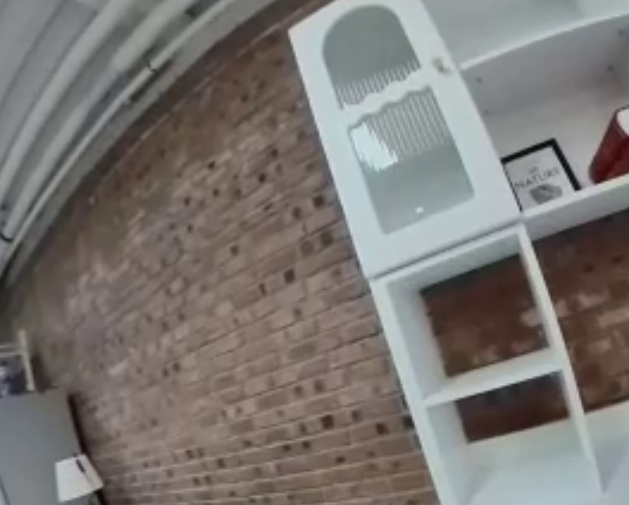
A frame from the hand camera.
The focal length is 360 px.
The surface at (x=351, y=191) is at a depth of 0.71 m.
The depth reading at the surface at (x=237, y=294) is 1.28 m.
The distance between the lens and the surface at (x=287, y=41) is 1.34 m.
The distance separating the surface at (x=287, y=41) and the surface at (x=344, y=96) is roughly 0.76 m.
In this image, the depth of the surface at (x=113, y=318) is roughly 1.72 m.
